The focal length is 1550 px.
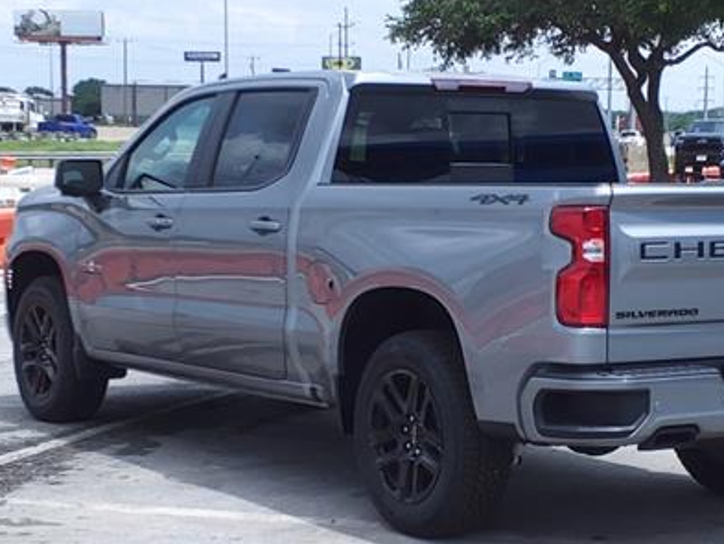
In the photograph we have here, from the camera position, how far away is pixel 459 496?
21.0 feet

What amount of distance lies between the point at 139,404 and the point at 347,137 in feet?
11.7

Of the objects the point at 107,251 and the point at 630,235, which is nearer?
the point at 630,235

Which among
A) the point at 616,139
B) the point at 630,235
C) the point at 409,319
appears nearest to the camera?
the point at 630,235

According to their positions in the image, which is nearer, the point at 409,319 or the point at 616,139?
the point at 409,319

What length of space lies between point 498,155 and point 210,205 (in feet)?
4.88

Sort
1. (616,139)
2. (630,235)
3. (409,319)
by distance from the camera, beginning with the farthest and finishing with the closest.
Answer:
(616,139) > (409,319) > (630,235)

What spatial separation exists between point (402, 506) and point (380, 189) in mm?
1393

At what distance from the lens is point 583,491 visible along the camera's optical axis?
770cm

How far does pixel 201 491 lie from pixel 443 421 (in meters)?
1.87

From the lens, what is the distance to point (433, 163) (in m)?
7.62

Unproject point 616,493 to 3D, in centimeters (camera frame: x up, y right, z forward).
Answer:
(-110, 127, 766)

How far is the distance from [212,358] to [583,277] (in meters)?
2.73

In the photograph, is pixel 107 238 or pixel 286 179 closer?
pixel 286 179

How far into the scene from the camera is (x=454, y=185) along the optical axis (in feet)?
21.5

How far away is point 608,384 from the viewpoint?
5.82 metres

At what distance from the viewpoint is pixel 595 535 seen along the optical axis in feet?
22.4

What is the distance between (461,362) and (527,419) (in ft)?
1.91

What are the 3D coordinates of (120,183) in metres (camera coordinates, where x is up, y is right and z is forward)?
(0.50, -1.37, 8.89)

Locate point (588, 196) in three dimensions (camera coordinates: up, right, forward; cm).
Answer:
(28, 85, 580)

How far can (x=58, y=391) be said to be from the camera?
30.9 ft

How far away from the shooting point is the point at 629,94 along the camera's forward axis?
160 feet

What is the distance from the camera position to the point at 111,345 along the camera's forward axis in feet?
29.1
